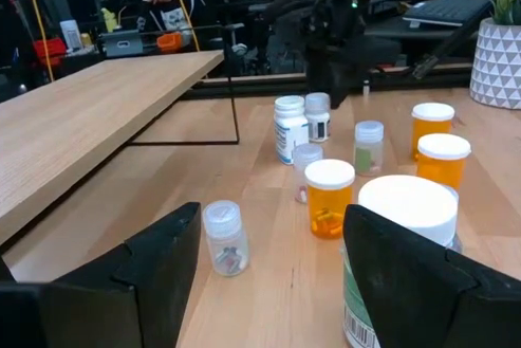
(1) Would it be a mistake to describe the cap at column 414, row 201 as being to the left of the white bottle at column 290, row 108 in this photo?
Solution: yes
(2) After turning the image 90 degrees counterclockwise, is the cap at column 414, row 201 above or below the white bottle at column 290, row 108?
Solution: above
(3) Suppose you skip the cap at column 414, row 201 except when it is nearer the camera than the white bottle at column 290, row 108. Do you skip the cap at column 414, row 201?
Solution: no
